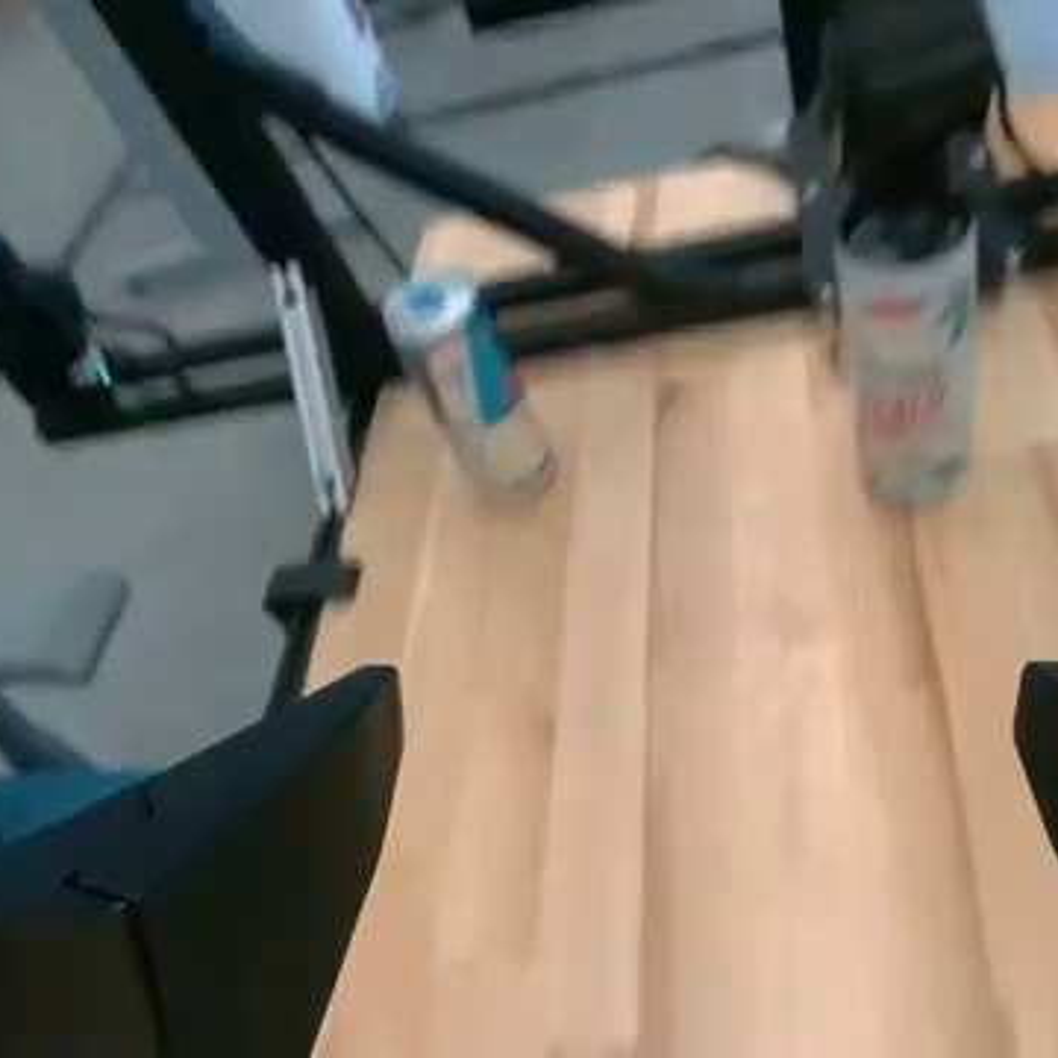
Question: How broad is the canned beverage at (439, 321)?
Answer: Just about 4.8cm.

Question: Longest side of the canned beverage at (439, 321) — how long?
Answer: Maybe 13.5cm.

Question: The canned beverage at (439, 321) — depth?
Answer: The camera is 46.6cm from the canned beverage at (439, 321).

